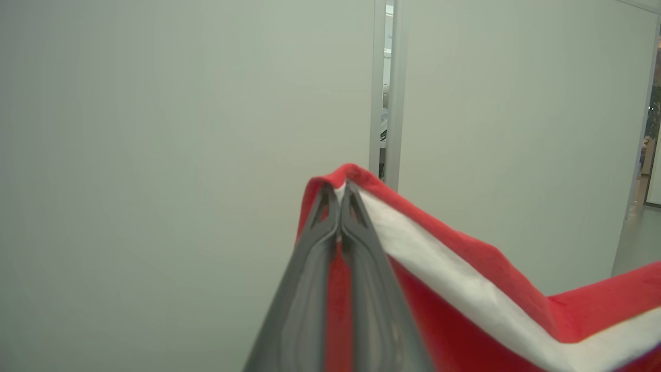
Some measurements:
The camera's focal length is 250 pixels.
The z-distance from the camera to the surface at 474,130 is 54.5 centimetres.
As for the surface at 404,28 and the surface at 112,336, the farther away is the surface at 112,336.
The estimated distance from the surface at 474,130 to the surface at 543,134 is 19.1 centimetres.
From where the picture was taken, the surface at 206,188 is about 52.8 centimetres away.
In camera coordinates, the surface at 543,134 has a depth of 58.1 centimetres.
